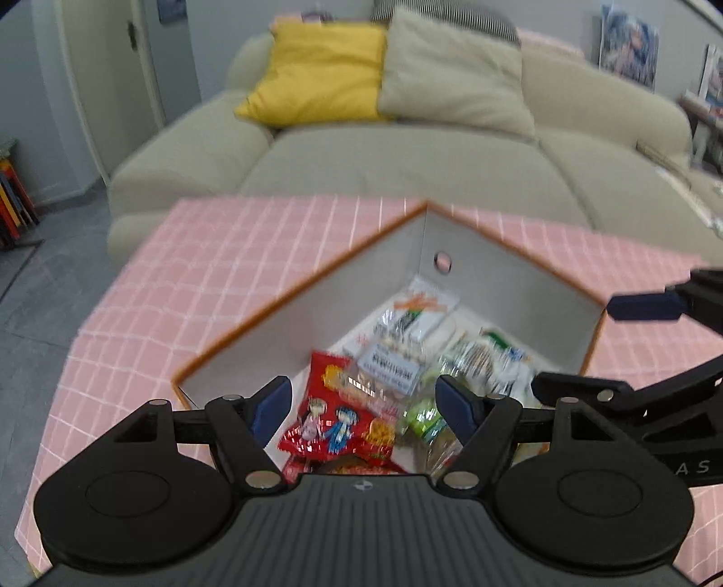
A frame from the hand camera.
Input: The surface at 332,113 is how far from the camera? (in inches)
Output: 29.7 inches
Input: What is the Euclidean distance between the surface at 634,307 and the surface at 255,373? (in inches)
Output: 11.3 inches
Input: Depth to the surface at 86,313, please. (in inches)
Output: 36.0 inches
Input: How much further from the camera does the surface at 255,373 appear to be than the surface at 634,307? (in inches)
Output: 4.7 inches
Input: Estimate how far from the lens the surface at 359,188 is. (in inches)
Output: 22.8 inches
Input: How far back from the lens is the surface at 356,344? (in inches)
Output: 13.9 inches
